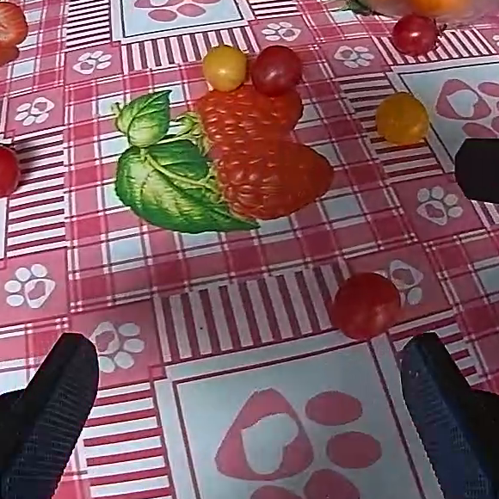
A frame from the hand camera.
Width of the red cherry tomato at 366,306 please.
2.0 cm
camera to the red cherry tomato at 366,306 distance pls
15.5 cm
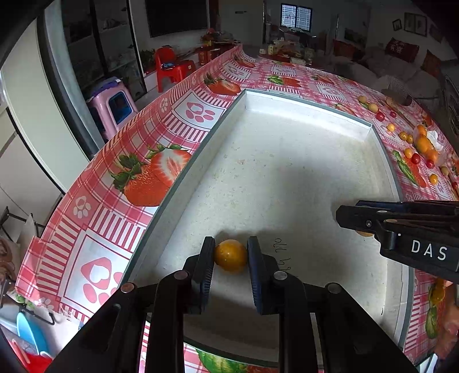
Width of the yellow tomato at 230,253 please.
2.1 cm
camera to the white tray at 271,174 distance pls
17.0 cm
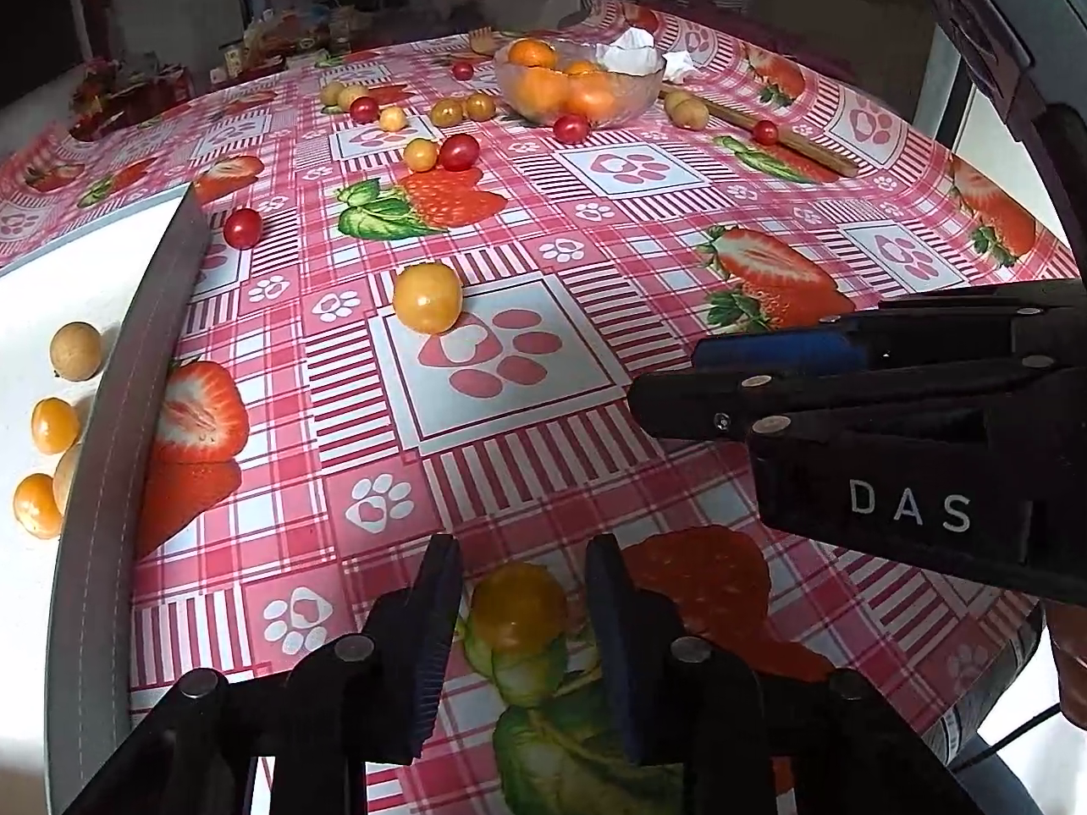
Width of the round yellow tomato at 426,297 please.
2.4 cm
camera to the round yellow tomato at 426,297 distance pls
17.0 cm
